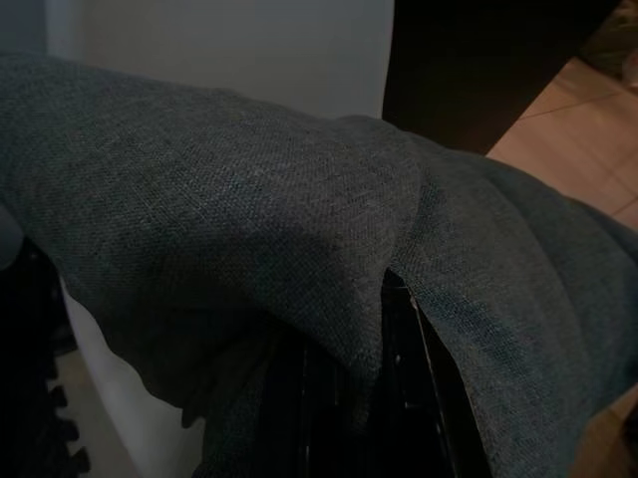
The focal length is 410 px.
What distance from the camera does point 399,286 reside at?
9.0cm

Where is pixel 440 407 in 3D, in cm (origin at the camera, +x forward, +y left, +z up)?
(6.7, -1.9, -2.8)

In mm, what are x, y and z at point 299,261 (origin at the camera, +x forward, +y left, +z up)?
(72, 4, -4)

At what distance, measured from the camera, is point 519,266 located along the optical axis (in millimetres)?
133

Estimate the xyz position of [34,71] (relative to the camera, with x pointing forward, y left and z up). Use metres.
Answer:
(0.114, 0.081, 0.047)

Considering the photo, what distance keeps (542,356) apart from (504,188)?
0.088 metres

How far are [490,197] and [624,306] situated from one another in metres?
0.076

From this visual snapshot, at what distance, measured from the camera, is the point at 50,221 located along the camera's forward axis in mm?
92

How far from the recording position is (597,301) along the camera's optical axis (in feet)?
0.527

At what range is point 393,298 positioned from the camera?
0.084m

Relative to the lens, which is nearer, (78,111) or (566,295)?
(78,111)

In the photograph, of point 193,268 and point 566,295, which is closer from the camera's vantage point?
point 193,268

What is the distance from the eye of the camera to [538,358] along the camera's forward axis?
0.363 ft

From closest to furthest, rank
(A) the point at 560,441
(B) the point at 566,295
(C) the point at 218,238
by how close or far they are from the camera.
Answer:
(C) the point at 218,238, (A) the point at 560,441, (B) the point at 566,295

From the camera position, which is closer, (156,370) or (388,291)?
(388,291)

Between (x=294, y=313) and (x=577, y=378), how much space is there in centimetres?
10.4

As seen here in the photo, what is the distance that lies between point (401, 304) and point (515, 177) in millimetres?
128

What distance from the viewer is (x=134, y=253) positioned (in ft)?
0.271

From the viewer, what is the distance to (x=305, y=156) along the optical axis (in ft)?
0.289

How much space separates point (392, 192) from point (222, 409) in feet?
0.215

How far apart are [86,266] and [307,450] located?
6.2 centimetres

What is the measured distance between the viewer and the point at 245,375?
90 mm

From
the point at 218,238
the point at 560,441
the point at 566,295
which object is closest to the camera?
the point at 218,238
